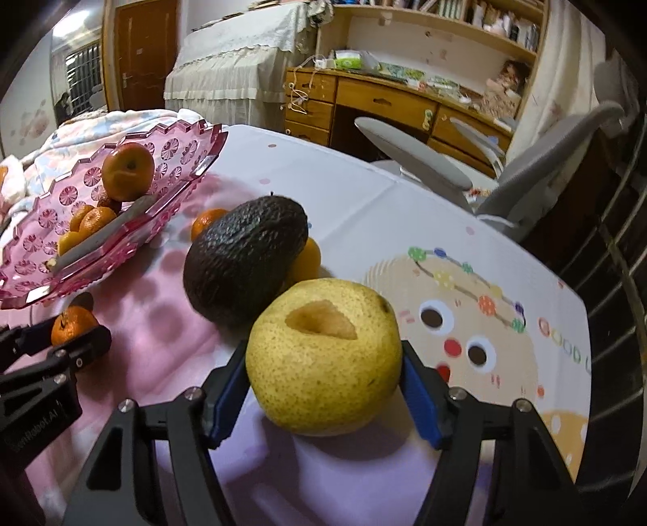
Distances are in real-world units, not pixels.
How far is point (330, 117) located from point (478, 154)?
2.413 feet

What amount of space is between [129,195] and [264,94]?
135.3 cm

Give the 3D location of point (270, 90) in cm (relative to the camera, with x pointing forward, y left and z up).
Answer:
(110.8, 31.6, 109.1)

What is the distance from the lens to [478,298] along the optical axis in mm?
180

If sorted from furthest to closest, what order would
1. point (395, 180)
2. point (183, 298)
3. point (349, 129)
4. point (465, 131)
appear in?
point (349, 129)
point (465, 131)
point (395, 180)
point (183, 298)

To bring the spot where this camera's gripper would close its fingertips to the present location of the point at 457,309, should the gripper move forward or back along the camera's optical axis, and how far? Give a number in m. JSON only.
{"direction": "forward", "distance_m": 0.042}

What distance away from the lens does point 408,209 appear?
9.74 inches

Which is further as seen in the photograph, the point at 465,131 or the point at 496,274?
the point at 465,131

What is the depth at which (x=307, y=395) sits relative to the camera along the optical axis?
7.7 centimetres

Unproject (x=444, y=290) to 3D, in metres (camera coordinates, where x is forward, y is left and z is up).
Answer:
(0.182, -0.096, -0.009)

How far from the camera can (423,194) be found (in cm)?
27.4

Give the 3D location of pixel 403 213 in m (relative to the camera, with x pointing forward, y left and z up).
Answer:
(0.241, -0.082, 0.067)

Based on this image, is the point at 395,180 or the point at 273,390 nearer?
the point at 273,390

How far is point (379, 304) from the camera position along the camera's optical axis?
10.2 cm

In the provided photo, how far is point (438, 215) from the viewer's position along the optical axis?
0.816 ft

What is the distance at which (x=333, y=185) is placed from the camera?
262mm

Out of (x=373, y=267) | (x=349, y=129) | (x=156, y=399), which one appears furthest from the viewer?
(x=349, y=129)

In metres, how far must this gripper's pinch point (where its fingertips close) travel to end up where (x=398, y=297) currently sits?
0.072

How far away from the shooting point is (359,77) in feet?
2.744

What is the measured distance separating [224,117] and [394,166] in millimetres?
1266

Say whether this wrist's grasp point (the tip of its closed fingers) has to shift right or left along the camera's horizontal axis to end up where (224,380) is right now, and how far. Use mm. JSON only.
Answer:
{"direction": "left", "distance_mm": 39}

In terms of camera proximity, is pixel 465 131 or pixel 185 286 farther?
pixel 465 131

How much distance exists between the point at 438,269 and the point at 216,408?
19.1 cm

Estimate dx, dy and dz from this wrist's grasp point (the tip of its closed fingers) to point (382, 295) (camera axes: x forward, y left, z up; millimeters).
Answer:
(44, -40, 25)

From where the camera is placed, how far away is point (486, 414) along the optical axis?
0.210 ft

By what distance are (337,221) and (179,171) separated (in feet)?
0.587

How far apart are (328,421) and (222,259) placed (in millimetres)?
87
